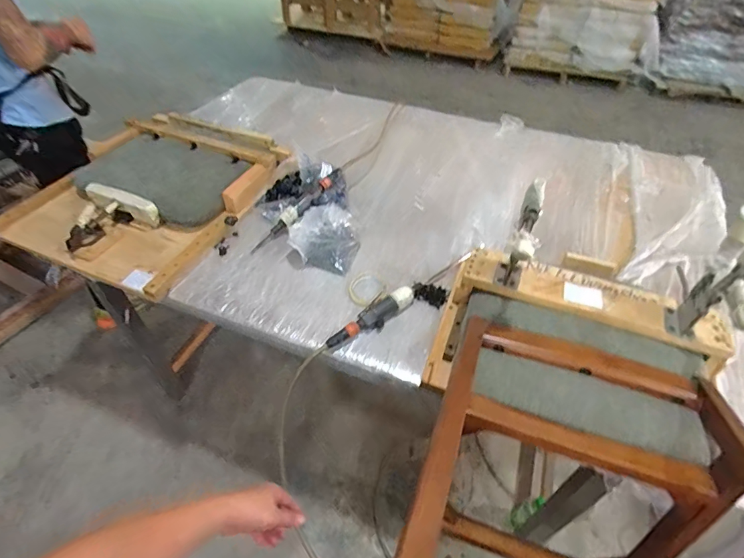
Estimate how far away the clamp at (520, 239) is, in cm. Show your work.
Edge pixels: (541, 178), (507, 286)
Real span parallel to the image plane ≈ 21.2 cm
Apparent span = √((541 − 507)² + (286 − 178)²) = 113 px
Focal length ≈ 420 px
Distance from the camera = focal length × real span ÷ apparent span = 420 × 21.2 ÷ 113 = 78.8 cm
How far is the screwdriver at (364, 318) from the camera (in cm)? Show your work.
Edge pixels: (330, 349), (411, 287)
Real span parallel to the image plane ≈ 22.1 cm
Apparent span = √((411 − 330)² + (349 − 287)²) = 102 px
Distance from the camera = focal length × real span ÷ apparent span = 420 × 22.1 ÷ 102 = 91.0 cm
